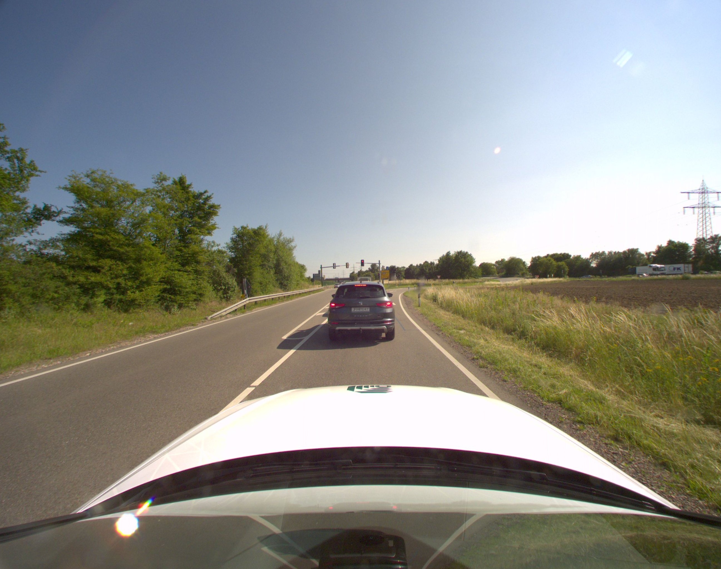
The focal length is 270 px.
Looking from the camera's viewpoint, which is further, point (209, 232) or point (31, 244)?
point (209, 232)

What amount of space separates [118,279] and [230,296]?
873 centimetres

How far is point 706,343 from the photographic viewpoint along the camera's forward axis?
4.45 m

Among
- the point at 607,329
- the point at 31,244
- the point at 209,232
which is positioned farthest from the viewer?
the point at 209,232

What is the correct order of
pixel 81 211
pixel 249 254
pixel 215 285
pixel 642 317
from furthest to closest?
pixel 249 254 → pixel 215 285 → pixel 81 211 → pixel 642 317

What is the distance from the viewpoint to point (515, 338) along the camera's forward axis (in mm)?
7599

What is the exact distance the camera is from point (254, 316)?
524 inches

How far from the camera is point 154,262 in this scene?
486 inches

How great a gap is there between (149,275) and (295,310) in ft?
23.2

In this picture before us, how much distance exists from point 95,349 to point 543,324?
37.5ft

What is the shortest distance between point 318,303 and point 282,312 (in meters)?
6.92

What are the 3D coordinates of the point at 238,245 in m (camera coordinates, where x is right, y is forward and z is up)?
(-11.43, 24.31, 3.33)

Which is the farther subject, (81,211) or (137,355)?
(81,211)

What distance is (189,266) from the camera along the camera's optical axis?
15.5m

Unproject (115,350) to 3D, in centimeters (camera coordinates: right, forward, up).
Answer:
(-614, 662, -164)

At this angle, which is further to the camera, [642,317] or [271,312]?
[271,312]

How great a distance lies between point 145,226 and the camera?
12.6 metres

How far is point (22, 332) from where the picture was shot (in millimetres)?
7251

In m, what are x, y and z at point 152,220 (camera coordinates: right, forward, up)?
(-9.67, 12.22, 2.80)

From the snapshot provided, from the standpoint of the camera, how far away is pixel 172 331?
9730 mm

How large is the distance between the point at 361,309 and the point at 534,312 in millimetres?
6285

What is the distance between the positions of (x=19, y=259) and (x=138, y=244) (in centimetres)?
342

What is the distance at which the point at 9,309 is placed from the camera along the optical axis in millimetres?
7759
